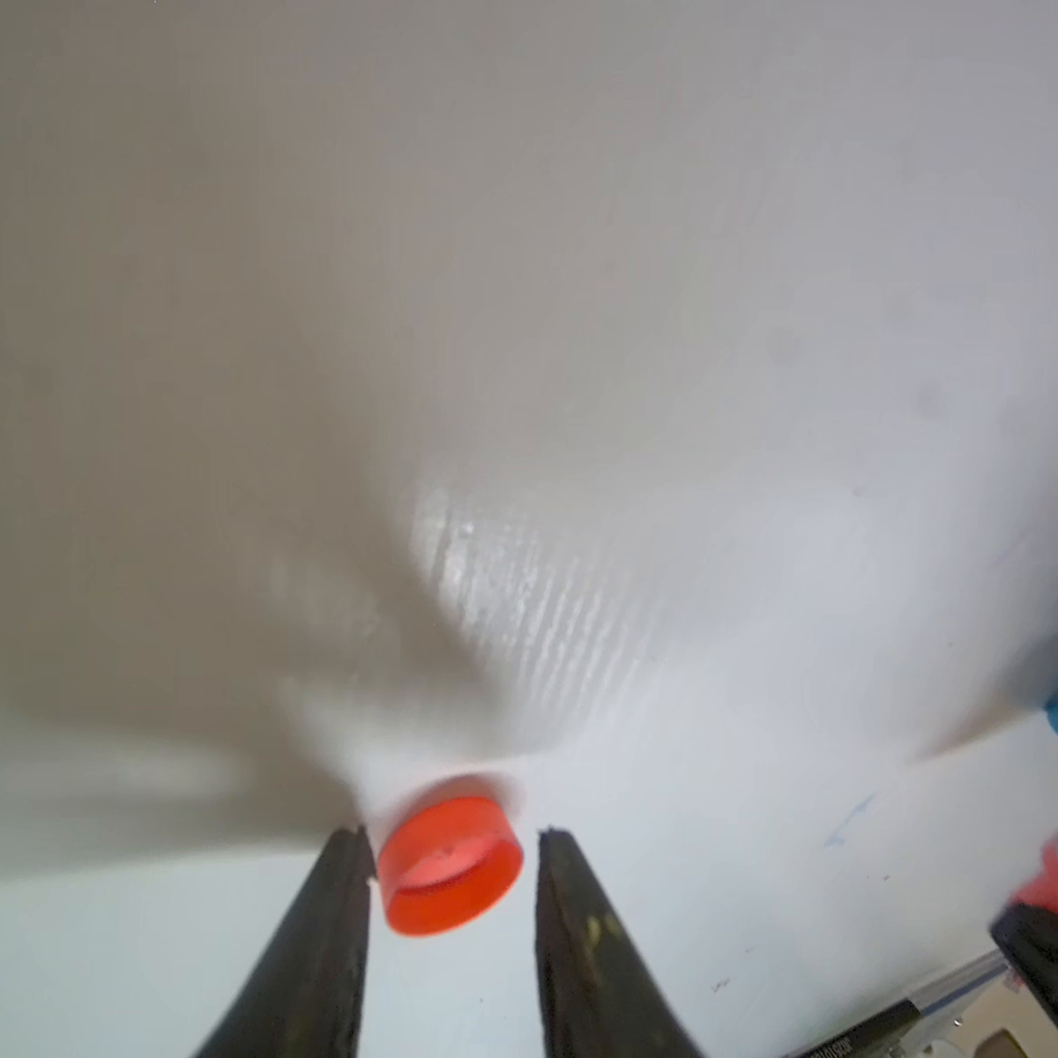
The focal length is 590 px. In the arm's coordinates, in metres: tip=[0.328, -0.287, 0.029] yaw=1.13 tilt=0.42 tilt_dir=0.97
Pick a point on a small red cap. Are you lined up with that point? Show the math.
Small red cap: at (452, 857)
Spot straight below the gripper: (444, 837)
Offset right in the picture ≈ 0.002 m
Offset up in the picture ≈ -0.006 m
Picture right, in the arm's axes = (cos(yaw), sin(yaw)) = (cos(1.13), sin(1.13)) = (0.427, 0.904)
Picture up, in the arm's axes = (-sin(yaw), cos(yaw)) = (-0.904, 0.427)
Move = offset right · picture right + offset up · picture up = 0.002 · (0.427, 0.904) + (-0.006) · (-0.904, 0.427) = (0.006, -0.001) m
Target = tip + move = (0.328, -0.287) + (0.006, -0.001) = (0.334, -0.288) m
Distance to move = √(0.006² + (-0.001)²) = 0.006 m
Lined up (within 0.02 m)? 0.006 < 0.02, so yes
